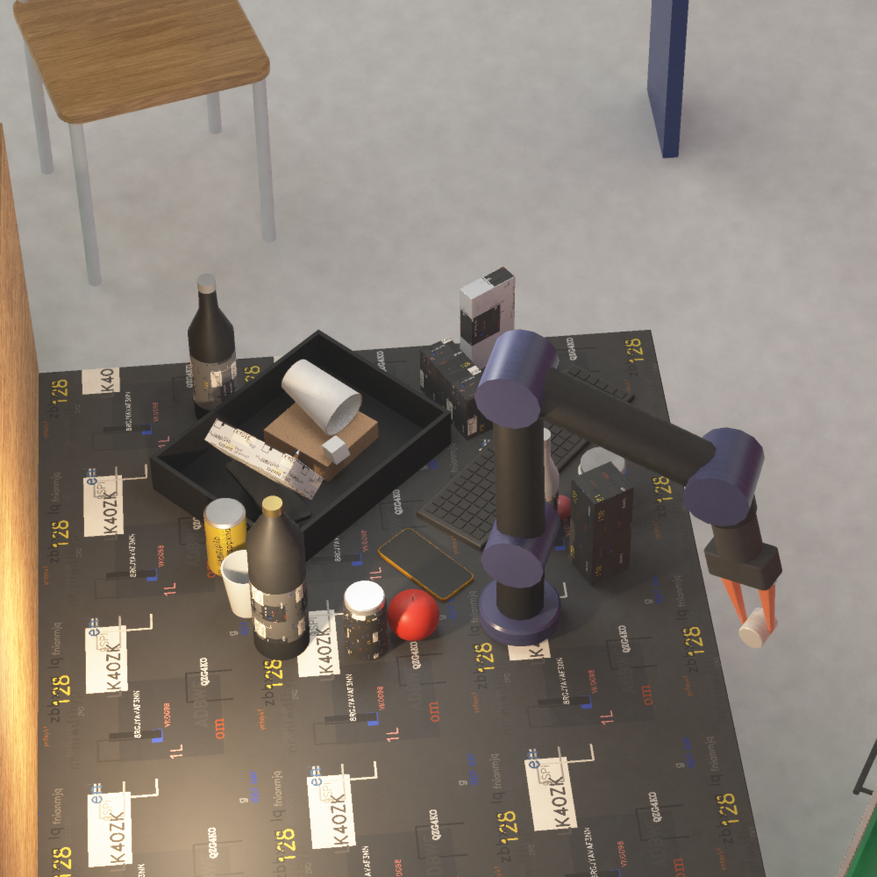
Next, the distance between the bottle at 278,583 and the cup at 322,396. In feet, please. roughly 1.5 feet
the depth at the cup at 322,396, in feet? The cup at 322,396 sits about 15.7 feet away.
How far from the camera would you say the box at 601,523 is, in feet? 14.9 feet.
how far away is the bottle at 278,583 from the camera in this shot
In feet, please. I'd estimate 14.5 feet.
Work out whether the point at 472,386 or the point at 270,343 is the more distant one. The point at 270,343, I'd say.
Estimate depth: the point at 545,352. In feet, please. The depth is 13.8 feet.
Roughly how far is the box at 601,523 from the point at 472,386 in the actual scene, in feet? I get 1.3 feet.
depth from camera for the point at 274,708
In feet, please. I'd estimate 14.7 feet.
